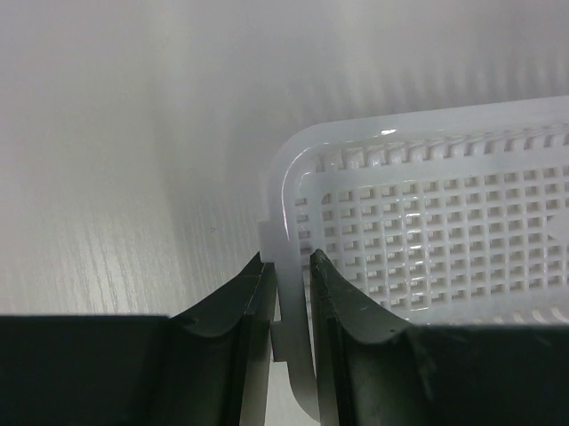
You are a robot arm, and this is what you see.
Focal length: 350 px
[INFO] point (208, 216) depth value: 15 cm
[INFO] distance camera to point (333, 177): 14 cm
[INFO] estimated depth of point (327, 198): 14 cm
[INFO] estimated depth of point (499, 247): 16 cm
